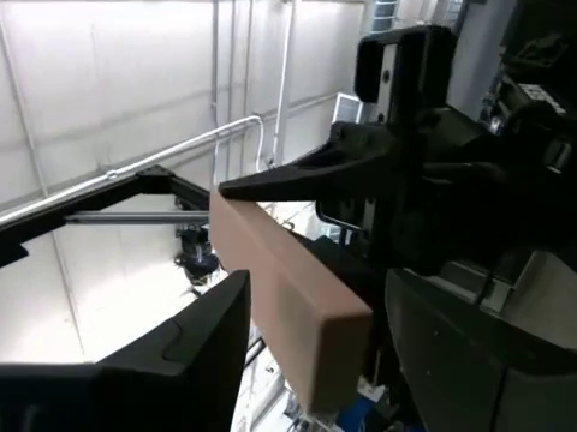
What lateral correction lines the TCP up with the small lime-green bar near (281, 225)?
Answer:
no small lime-green bar in view
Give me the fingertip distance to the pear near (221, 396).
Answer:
can't see any pear
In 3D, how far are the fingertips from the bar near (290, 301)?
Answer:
0.5 inches
